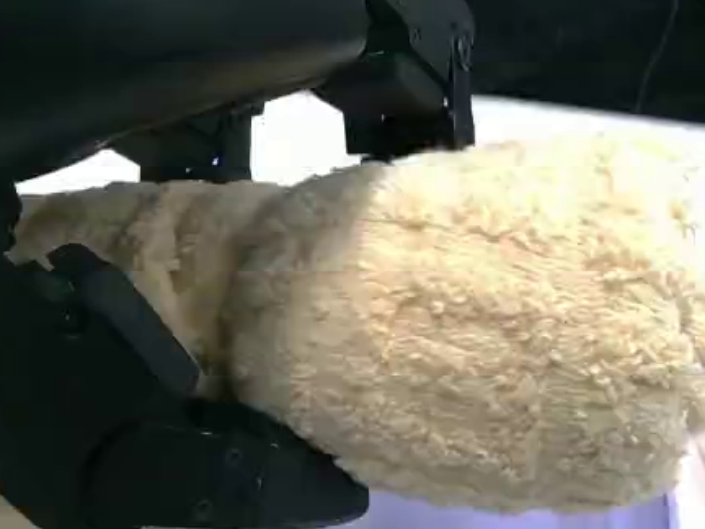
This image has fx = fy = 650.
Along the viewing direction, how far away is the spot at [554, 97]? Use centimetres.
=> That's 72.3 centimeters.
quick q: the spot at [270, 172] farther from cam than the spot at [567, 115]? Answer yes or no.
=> no
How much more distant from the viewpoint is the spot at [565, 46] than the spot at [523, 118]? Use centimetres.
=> 24.6 centimeters behind.
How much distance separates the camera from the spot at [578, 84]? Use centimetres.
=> It's roughly 71.5 centimeters from the lens.
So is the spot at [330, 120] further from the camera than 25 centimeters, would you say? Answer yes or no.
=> yes
